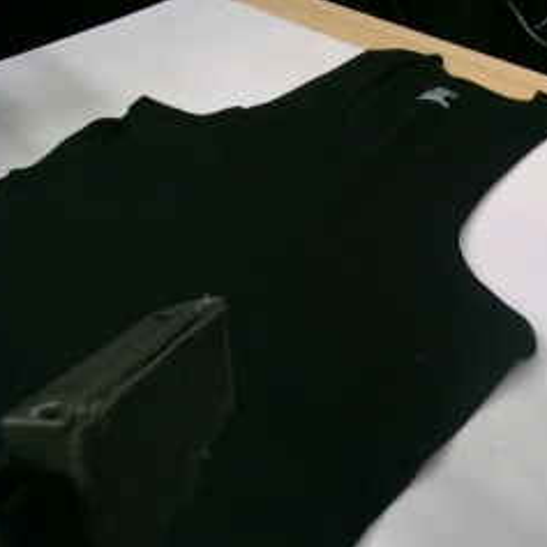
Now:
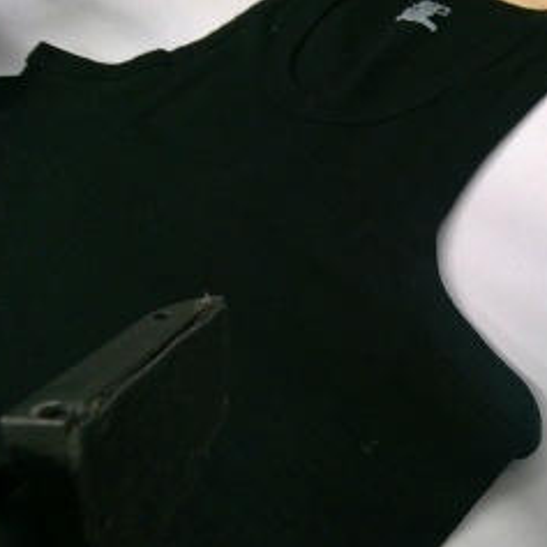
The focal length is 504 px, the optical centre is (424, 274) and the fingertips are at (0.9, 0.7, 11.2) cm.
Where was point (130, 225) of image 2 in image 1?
[224, 223]
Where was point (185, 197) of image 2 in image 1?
[267, 206]
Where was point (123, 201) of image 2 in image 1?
[218, 207]
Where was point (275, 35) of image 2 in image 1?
[329, 103]
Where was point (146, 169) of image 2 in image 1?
[235, 186]
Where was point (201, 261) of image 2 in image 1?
[281, 248]
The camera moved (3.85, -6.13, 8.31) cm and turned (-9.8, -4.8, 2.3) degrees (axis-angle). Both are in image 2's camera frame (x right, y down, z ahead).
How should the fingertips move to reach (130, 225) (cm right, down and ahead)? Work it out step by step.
In image 1: (224, 223)
Lens distortion: small
Corrected for the turn = (224, 223) rotated by (9.8, 4.8, -2.3) degrees = (263, 144)
Disparity in x = 263 - 130 = 133 px
Pixels from centre = 263 - 424 = -161 px
Depth = (focal length × move right - pixels from centre × move ahead) / disparity = (504 × 3.85 - (-161) × 8.31) / 133 = (1940.4 - (-1337.91)) / 133 = 3278.31 / 133 = 24.6 cm
Right of the camera = (x - centre x) × depth / focal length = (130 - 424) × 24.6 / 504 = -14.4 cm
Down from the camera = (y - centre y) × depth / focal length = (225 - 274) × 24.6 / 504 = -2.4 cm
From the fingertips = (right, down, depth) - fingertips = (-14.4, -2.4, 24.6) - (0.9, 0.7, 11.2) = (-15.3, -3.1, 13.4) cm
Would closing now pinch that exact spot? no
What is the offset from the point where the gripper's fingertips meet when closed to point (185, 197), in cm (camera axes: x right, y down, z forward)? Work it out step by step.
In image 1: (267, 206)
Lens distortion: small
Corrected for the turn = (267, 206) rotated by (9.8, 4.8, -2.3) degrees = (303, 124)
Disparity in x = 303 - 185 = 118 px
Pixels from centre = 303 - 424 = -121 px
Depth = (focal length × move right - pixels from centre × move ahead) / disparity = (504 × 3.85 - (-121) × 8.31) / 118 = (1940.4 - (-1005.51)) / 118 = 2945.91 / 118 = 25.0 cm
Right of the camera = (x - centre x) × depth / focal length = (185 - 424) × 25.0 / 504 = -11.9 cm
Down from the camera = (y - centre y) × depth / focal length = (197 - 274) × 25.0 / 504 = -3.8 cm
From the fingertips = (right, down, depth) - fingertips = (-11.9, -3.8, 25.0) - (0.9, 0.7, 11.2) = (-12.8, -4.5, 13.8) cm
Would closing now pinch that exact spot? no
